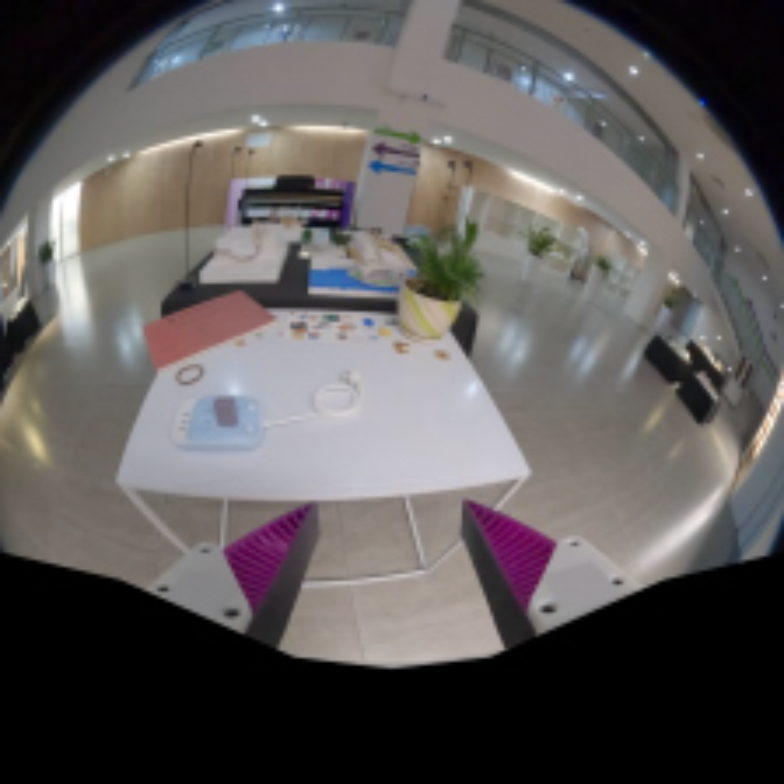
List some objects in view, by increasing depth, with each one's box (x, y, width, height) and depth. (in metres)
1. red folder: [144, 290, 132, 81], 0.684 m
2. white coiled cable: [262, 371, 102, 56], 0.684 m
3. potted green plant: [399, 224, 84, 116], 0.744 m
4. colorful sticker sheet: [276, 312, 123, 31], 0.825 m
5. potted green plant: [525, 228, 31, 31], 4.623 m

